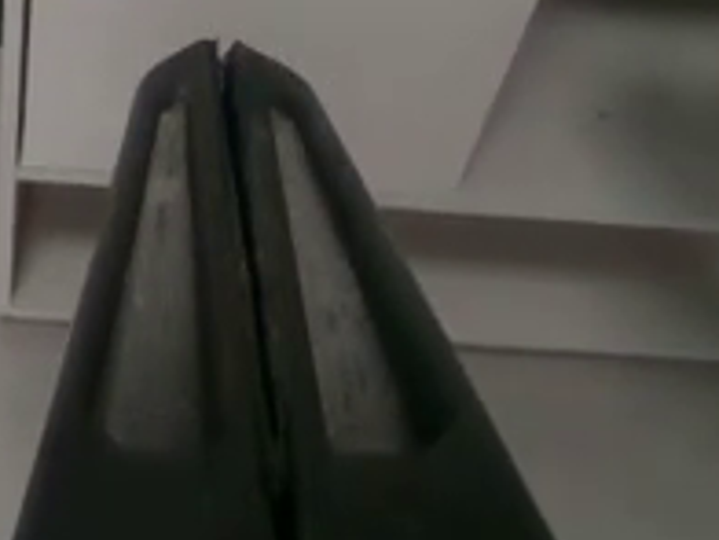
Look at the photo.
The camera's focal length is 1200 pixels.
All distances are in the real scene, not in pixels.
**how far is it the spot at pixel (20,53) to the spot at pixel (702,23)
Round it.**
53 centimeters.

**how far is it the spot at pixel (577,104) to the spot at pixel (86,207)
Round it.**
35 centimeters.

**how far is it the spot at pixel (460,141) to the spot at pixel (687,145)
Round it.**
21 centimeters.

